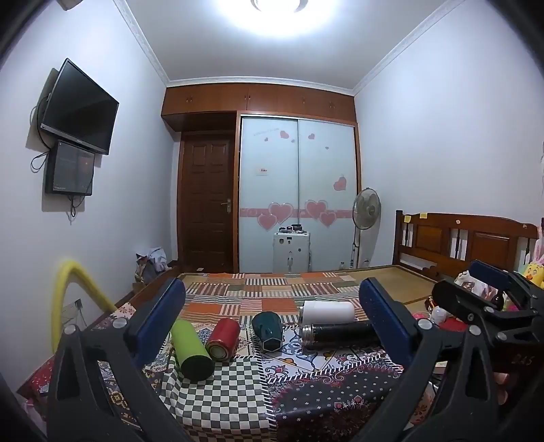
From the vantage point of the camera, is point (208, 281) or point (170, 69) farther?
point (170, 69)

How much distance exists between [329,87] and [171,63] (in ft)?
6.665

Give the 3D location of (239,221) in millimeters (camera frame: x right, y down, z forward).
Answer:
(-375, 24, 2370)

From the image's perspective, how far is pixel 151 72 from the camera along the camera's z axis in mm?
1589

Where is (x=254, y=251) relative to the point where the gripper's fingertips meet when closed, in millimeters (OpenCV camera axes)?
(-210, 338, 2261)

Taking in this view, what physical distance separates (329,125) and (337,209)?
1070 mm

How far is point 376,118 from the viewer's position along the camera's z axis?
1.958m

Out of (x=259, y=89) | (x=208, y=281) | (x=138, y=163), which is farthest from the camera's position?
(x=259, y=89)

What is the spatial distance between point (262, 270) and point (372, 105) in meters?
2.359

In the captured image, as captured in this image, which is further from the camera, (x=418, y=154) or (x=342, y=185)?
(x=342, y=185)

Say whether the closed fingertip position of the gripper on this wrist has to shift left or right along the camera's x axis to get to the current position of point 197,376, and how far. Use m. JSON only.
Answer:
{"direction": "left", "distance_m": 0.136}

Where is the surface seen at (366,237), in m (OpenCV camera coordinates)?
(1.102, 0.217, 2.285)

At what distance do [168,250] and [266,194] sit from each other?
164.7 centimetres

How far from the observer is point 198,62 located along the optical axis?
1.765 metres

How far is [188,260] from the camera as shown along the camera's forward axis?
2904 mm

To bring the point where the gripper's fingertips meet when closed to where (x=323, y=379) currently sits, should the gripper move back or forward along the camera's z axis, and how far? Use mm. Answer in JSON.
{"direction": "forward", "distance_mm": 165}

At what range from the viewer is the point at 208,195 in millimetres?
2886

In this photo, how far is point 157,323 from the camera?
76 mm

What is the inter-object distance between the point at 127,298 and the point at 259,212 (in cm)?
168.6

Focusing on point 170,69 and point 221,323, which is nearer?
point 221,323

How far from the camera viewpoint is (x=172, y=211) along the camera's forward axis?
284.3cm

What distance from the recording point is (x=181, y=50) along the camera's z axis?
1485mm

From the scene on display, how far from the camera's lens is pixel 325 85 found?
7.582 feet

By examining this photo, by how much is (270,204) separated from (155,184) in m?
1.446

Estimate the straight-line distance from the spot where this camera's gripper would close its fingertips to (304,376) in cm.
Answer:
32.3

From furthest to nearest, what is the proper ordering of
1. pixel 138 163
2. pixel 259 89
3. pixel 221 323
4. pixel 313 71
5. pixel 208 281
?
pixel 259 89, pixel 313 71, pixel 138 163, pixel 208 281, pixel 221 323

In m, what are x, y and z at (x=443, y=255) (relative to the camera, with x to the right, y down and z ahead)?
(1.251, 0.263, 1.127)
